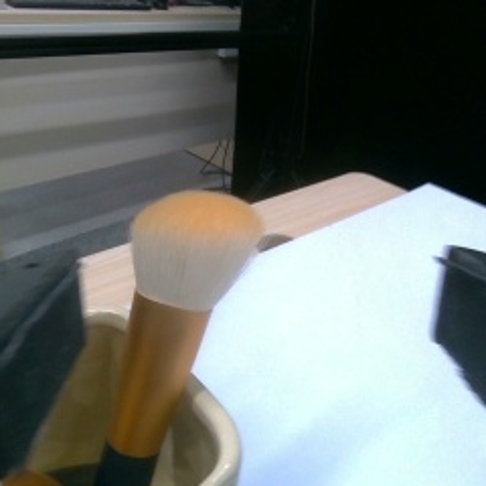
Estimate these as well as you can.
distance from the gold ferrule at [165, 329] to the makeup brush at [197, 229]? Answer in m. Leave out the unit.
0.029
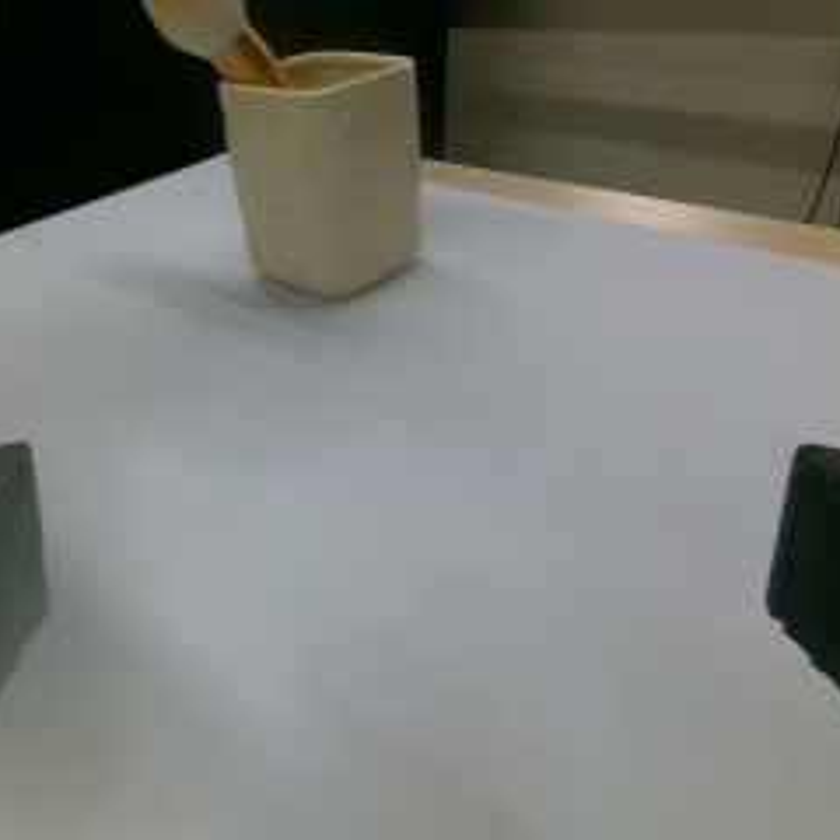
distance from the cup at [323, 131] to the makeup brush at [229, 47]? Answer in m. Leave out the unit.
0.067
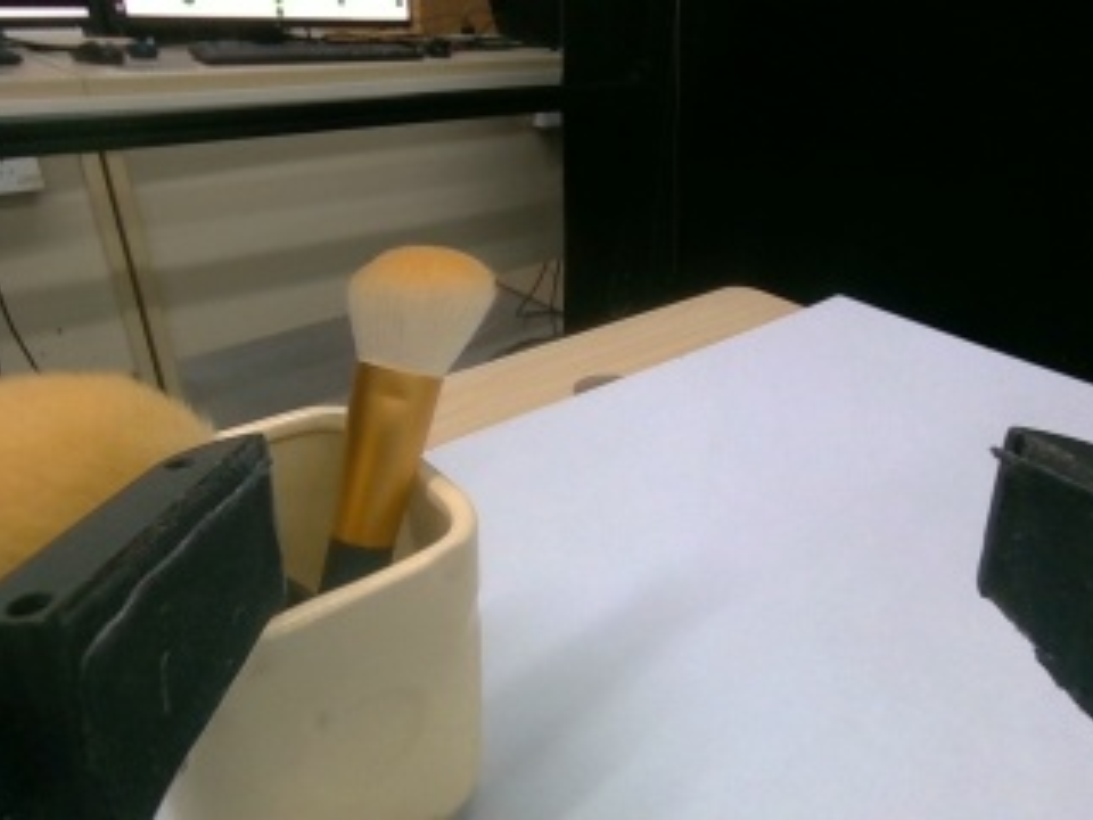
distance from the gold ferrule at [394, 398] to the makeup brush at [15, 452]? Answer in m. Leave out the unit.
0.094
